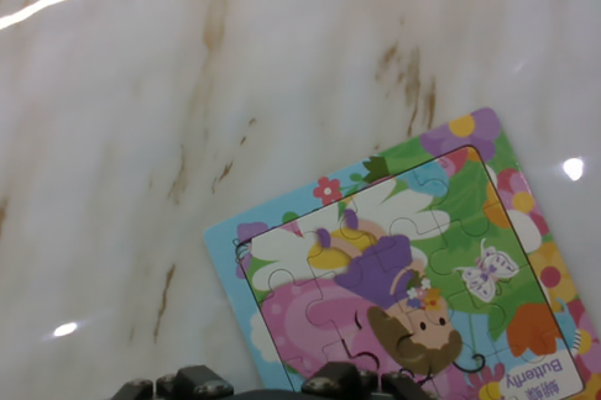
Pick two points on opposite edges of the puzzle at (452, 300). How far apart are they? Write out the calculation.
Actual size ≈ 14.6 cm
Edges: (265, 381), (558, 255)
Size in pixels = √((558 − 265)² + (381 − 255)²) = 319 px
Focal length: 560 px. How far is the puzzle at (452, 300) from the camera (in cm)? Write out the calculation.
Distance = focal length × actual size / size in pixels = 560 × 14.6 / 319 = 25.6 cm
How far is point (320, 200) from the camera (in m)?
0.27
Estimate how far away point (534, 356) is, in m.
0.25
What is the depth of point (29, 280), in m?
0.28
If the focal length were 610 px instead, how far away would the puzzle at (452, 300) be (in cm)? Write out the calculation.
Distance = focal length × actual size / size in pixels = 610 × 14.6 / 319 = 27.9 cm
